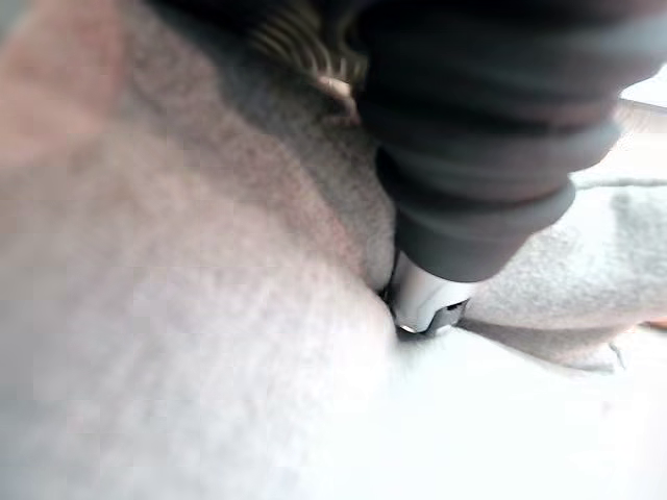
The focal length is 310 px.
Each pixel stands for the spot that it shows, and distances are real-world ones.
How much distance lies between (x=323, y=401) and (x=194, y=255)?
34 mm

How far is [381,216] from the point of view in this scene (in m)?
0.070

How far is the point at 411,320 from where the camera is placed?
0.082 meters

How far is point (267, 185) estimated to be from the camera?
0.061 meters

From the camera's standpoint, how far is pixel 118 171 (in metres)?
0.045

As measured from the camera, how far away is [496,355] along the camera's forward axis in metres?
0.089

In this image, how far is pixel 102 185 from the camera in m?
0.043

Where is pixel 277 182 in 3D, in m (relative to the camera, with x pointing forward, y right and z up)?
(0.062, -0.013, 0.015)

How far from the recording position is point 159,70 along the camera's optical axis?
5.0cm

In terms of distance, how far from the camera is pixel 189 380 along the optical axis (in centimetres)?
4.4

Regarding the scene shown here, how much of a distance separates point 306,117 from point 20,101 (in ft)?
0.138

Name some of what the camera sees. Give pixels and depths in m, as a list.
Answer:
- grey cloth (188,314): 0.046 m

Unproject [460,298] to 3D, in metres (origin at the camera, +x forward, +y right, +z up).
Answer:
(0.077, 0.029, -0.010)

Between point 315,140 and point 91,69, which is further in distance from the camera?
point 315,140

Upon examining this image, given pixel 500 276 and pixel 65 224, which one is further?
pixel 500 276
